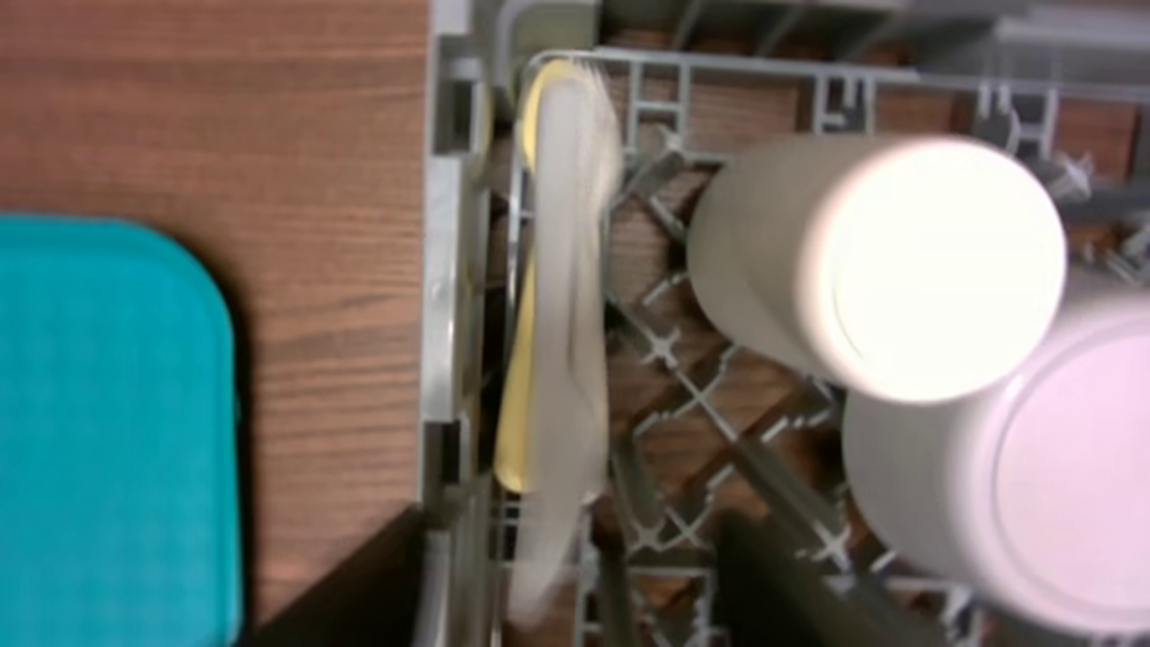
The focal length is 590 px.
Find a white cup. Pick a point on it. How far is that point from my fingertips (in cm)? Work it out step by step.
Where the fingertips would meet: pixel (569, 535), depth ≈ 9.5 cm
White cup: pixel (875, 243), depth ≈ 12.1 cm
Ahead = object depth - fingertip depth = 12.1 - 9.5 = 2.6 cm
Right of the fingertips ≈ 6.4 cm
Down from the fingertips ≈ -5.1 cm
Distance = √(ahead² + right² + down²) = √(2.6² + 6.4² + (-5.1)²) = 8.6 cm
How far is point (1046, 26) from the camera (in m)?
0.18
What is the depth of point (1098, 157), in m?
0.24
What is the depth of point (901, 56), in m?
0.21
